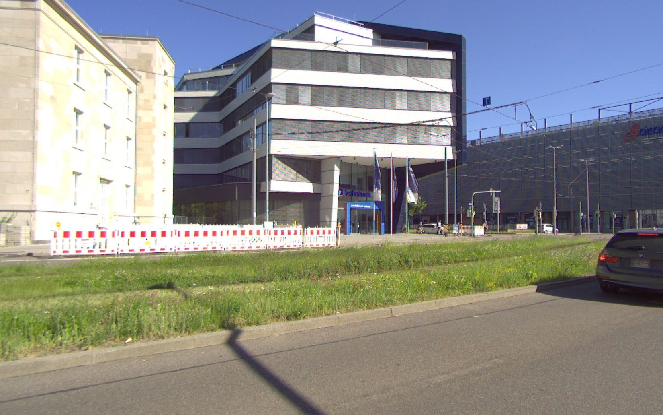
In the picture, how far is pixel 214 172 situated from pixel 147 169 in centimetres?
2652

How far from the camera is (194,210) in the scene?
165 feet

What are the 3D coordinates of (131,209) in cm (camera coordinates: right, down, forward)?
(-1566, 17, 3088)

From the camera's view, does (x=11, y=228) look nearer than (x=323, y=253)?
No

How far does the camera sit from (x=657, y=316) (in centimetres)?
637

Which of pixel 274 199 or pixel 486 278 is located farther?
pixel 274 199

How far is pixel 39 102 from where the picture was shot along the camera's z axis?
19660mm

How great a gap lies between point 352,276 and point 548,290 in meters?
4.16

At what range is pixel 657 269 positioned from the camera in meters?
6.73

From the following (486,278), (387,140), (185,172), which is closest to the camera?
(486,278)

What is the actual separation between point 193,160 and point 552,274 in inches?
2173

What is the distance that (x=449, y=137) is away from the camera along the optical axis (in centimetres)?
4515

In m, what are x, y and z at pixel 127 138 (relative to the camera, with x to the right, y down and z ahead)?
(-15.83, -5.14, 30.74)

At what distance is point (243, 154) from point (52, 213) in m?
28.7

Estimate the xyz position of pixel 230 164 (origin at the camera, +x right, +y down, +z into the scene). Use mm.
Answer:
(-13379, -5442, 52321)

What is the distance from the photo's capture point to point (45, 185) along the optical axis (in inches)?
791

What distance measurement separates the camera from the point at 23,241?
61.1ft

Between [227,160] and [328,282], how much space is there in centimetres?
4845

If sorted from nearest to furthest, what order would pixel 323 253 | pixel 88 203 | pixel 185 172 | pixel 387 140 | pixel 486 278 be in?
pixel 486 278
pixel 323 253
pixel 88 203
pixel 387 140
pixel 185 172

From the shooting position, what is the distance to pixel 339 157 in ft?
149

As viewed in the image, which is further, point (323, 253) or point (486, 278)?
point (323, 253)

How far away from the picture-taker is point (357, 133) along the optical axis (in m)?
43.4

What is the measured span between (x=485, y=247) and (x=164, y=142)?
93.3 ft
